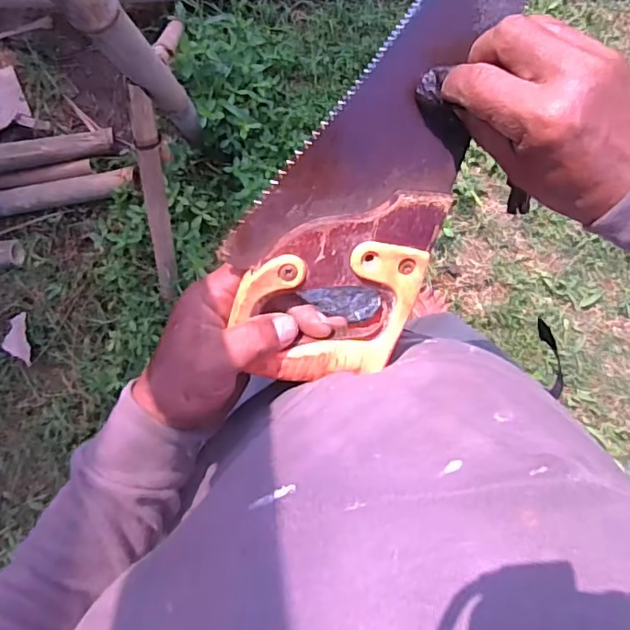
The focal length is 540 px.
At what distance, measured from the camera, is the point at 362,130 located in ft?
1.02

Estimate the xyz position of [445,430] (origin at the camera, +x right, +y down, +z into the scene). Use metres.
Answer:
(0.070, 0.058, 0.298)

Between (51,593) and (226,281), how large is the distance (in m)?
0.20

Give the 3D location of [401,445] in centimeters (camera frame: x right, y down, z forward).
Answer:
(4.6, 6.4, 29.6)

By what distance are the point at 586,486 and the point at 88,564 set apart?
0.28 meters

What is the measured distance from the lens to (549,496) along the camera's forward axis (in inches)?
9.23

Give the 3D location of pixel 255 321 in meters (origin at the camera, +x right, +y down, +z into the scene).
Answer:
(-0.036, 0.000, 0.342)

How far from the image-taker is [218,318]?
14.03 inches

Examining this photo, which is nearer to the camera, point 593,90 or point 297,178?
point 593,90

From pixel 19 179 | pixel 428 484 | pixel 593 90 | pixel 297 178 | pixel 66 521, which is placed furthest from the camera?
pixel 19 179

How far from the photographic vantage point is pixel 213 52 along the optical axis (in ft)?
3.60

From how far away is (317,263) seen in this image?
1.102ft

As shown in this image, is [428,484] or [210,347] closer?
[428,484]

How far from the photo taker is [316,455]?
0.30m

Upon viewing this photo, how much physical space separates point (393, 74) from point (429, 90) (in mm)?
26

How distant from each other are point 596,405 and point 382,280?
1.18m

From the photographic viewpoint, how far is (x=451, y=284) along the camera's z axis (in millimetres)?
1307

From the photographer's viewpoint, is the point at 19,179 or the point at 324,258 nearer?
the point at 324,258

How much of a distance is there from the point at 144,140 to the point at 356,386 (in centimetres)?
74.4

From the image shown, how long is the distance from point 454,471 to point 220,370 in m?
0.14

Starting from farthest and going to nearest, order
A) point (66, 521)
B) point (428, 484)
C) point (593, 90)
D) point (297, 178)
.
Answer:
point (66, 521) → point (297, 178) → point (428, 484) → point (593, 90)

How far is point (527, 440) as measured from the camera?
301mm

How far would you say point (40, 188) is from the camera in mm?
1378
